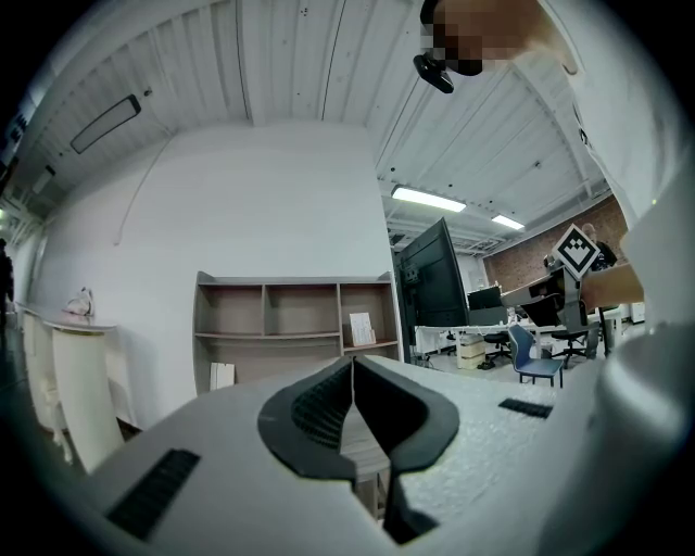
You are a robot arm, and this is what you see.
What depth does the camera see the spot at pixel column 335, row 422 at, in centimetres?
Around 8.1 cm.
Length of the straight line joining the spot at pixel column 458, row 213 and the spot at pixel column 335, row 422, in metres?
Around 3.879 m, point to point.
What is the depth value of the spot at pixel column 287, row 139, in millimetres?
Approximately 1033 mm.
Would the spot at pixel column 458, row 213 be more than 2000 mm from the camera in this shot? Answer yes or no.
yes
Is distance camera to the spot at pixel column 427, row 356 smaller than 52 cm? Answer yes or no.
no
